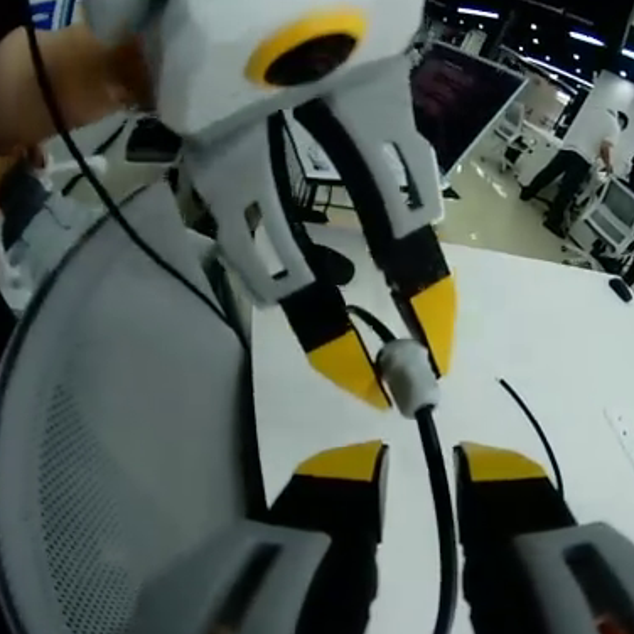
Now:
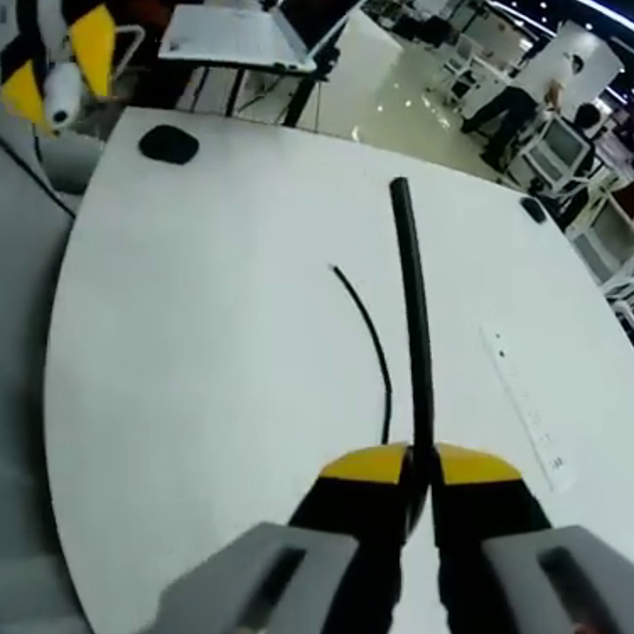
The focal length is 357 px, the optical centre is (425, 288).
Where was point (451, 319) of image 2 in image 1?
[586, 410]
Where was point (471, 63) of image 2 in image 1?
[521, 128]
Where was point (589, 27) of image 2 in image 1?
[623, 75]
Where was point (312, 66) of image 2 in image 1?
[446, 185]
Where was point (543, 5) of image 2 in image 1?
[576, 57]
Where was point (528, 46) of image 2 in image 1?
[566, 99]
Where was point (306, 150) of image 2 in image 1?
hidden
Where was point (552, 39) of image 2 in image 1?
[590, 90]
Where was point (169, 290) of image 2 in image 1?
[377, 420]
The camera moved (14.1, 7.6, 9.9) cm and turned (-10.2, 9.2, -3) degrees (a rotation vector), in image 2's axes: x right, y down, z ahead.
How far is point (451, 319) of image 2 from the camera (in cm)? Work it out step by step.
In image 1: (586, 410)
Lens distortion: too large to triangulate
Depth by eye: about 52.1 cm
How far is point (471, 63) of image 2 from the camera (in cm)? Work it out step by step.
In image 1: (521, 128)
Lens distortion: too large to triangulate
Depth by eye: about 371.2 cm
